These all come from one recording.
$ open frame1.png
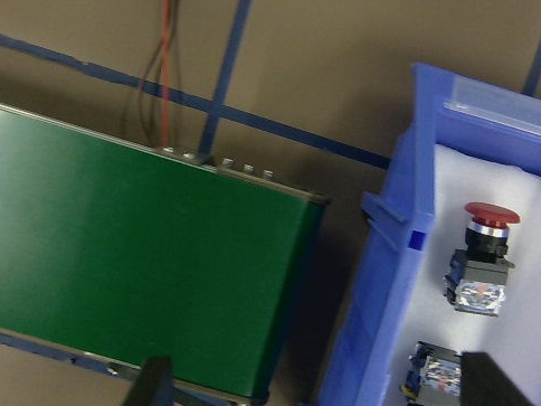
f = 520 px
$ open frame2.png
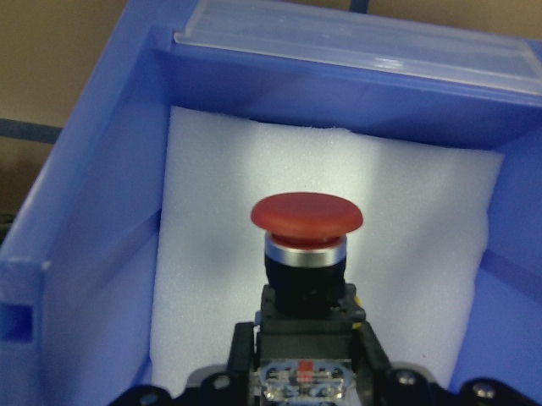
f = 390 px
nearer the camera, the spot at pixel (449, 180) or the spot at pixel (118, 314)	the spot at pixel (118, 314)
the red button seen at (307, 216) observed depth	14 cm
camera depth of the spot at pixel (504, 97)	17 cm
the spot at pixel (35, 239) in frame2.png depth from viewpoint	10 cm
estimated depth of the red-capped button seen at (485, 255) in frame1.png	38 cm
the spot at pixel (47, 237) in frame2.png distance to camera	10 cm
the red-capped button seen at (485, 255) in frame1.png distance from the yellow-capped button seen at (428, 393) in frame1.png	11 cm
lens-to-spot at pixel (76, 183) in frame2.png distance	11 cm
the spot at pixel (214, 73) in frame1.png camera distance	41 cm
